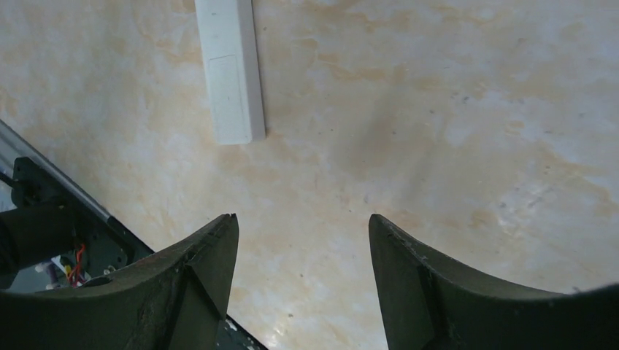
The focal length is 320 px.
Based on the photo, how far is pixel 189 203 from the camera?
11.38 inches

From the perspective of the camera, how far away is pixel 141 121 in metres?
0.291

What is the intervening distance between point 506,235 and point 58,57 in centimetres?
42.8

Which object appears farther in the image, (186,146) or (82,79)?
(82,79)

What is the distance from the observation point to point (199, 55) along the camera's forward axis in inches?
9.86

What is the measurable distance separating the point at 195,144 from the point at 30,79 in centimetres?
23.7

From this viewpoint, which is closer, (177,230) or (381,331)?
(381,331)

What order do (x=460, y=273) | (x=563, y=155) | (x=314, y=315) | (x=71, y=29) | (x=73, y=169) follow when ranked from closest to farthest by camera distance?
(x=460, y=273)
(x=563, y=155)
(x=314, y=315)
(x=71, y=29)
(x=73, y=169)

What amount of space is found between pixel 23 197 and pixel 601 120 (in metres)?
0.548

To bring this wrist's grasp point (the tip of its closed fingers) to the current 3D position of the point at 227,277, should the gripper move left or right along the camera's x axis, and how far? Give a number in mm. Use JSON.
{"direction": "left", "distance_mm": 30}

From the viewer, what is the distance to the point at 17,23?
0.332m

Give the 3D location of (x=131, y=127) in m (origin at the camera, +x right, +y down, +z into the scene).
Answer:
(-0.169, -0.048, 0.298)

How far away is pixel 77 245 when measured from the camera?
0.350 metres

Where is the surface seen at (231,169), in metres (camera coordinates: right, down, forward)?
(-0.065, -0.006, 0.262)

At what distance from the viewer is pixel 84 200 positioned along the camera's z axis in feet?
1.150

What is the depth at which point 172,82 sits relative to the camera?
0.267 metres

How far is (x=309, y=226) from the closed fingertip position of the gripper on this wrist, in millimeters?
96

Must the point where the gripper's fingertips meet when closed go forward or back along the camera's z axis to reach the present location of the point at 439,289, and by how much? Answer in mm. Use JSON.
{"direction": "back", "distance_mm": 78}

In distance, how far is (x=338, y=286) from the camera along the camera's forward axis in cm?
24.5

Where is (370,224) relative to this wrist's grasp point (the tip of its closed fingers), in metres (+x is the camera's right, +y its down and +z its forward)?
(0.032, 0.002, -0.001)

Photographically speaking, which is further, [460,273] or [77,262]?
[77,262]

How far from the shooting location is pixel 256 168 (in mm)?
252

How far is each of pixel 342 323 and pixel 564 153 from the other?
0.623 feet

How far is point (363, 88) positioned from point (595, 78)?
0.120m

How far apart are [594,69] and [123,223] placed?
0.399 meters

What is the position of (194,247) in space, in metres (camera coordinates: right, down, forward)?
(-0.036, 0.022, 0.099)

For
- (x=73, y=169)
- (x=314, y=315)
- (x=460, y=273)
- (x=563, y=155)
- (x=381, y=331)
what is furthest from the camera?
(x=73, y=169)
